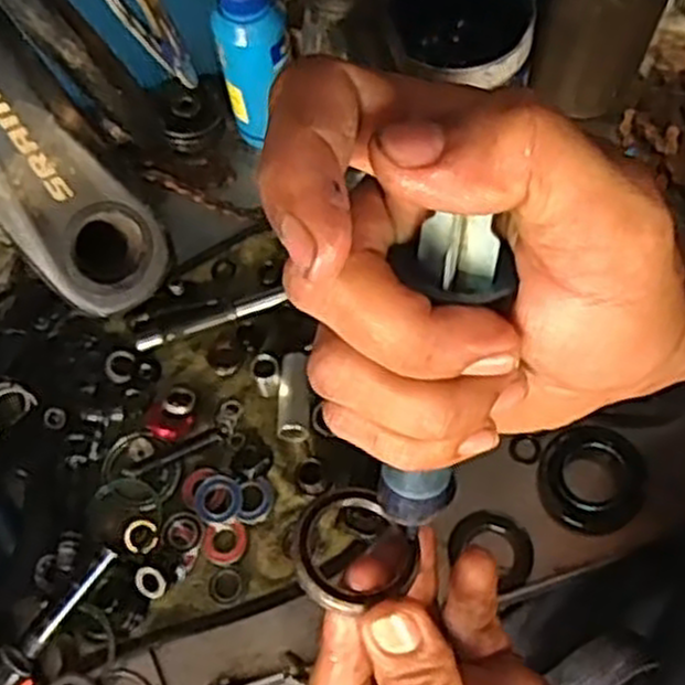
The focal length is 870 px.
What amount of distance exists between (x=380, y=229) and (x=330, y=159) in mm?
34

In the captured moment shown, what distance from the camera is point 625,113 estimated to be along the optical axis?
0.634m

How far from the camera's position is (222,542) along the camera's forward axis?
53.1 centimetres

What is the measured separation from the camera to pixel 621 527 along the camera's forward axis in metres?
0.519

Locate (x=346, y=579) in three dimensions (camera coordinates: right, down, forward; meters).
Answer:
(0.001, 0.072, 0.268)

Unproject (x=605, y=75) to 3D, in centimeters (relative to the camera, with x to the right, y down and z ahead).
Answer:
(18.5, -18.9, 60.7)

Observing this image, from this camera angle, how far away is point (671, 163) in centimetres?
61.4

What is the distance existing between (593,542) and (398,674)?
28.6cm

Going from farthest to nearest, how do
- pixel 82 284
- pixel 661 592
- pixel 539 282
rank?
1. pixel 661 592
2. pixel 82 284
3. pixel 539 282

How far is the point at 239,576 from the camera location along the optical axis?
525 millimetres

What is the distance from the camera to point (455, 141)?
17.6cm

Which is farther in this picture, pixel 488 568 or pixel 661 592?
pixel 661 592

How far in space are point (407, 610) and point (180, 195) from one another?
442 millimetres

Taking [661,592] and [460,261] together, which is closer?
[460,261]

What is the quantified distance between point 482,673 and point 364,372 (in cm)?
15.0

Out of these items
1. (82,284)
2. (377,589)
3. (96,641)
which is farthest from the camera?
(96,641)

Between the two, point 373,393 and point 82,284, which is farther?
point 82,284

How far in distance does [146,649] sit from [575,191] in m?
0.428

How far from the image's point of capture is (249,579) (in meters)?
0.525

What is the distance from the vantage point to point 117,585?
52.4 centimetres

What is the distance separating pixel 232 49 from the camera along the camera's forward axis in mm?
551

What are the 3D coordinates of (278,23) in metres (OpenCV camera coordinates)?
(-0.041, -0.203, 0.541)

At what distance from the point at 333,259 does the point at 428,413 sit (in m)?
0.058
